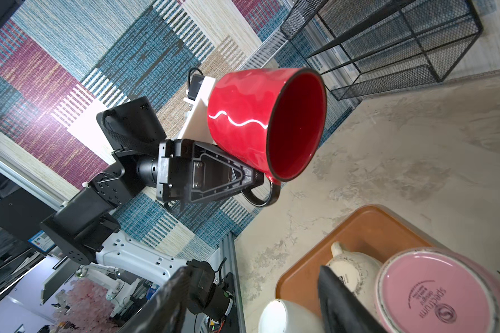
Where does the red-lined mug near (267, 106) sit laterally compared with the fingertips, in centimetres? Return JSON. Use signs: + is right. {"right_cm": 1.1}
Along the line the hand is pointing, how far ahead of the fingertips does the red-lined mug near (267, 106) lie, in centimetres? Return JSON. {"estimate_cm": 7.6}
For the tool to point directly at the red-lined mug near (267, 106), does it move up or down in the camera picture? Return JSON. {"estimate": "up"}
